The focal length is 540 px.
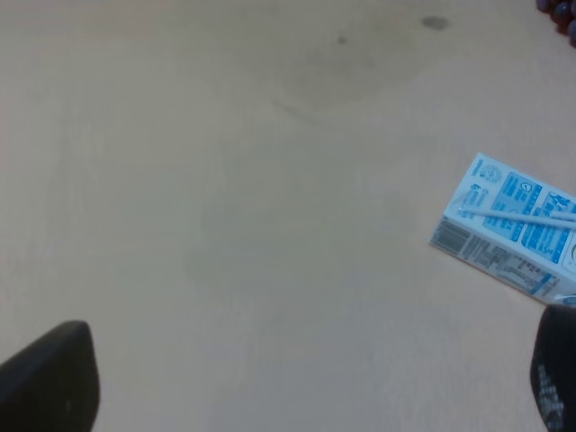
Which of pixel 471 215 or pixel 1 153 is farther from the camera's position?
pixel 1 153

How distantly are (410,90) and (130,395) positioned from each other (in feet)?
1.084

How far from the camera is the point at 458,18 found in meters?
0.526

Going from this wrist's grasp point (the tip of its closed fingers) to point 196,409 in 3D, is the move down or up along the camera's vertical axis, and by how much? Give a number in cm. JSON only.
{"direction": "down", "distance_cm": 8.6}

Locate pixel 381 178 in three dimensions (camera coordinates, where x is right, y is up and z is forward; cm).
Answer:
(6.9, 3.2, 43.0)

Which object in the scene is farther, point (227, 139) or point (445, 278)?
point (227, 139)

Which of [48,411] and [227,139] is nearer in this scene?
[48,411]

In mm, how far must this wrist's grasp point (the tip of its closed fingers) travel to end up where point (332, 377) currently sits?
237

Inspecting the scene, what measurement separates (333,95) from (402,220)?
133 mm

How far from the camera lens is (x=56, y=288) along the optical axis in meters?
0.376

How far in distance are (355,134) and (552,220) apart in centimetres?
16.5

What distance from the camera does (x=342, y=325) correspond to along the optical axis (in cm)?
36.7

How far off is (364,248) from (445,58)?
214 mm

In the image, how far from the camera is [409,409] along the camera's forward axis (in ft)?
1.118

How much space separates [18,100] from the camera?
46.1cm

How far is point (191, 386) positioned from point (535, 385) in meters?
0.259

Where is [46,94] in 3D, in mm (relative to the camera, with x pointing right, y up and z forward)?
(-209, 106, 465)

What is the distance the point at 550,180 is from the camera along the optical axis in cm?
43.2

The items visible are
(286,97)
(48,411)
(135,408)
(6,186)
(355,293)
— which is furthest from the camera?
(286,97)

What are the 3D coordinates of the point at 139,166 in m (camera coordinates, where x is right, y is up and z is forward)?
(-0.121, 0.041, 0.430)

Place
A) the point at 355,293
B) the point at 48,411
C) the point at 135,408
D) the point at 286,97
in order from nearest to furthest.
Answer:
the point at 48,411 → the point at 135,408 → the point at 355,293 → the point at 286,97

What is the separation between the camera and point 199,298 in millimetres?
375

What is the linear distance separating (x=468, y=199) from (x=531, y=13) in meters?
0.271

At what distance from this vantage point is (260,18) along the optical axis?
1.705ft

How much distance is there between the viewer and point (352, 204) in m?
0.417

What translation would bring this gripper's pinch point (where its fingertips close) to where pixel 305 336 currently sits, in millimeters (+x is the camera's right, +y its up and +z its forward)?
(5, -47, 239)

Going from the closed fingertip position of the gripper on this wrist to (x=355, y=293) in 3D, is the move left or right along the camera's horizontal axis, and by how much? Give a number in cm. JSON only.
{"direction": "right", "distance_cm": 3.9}
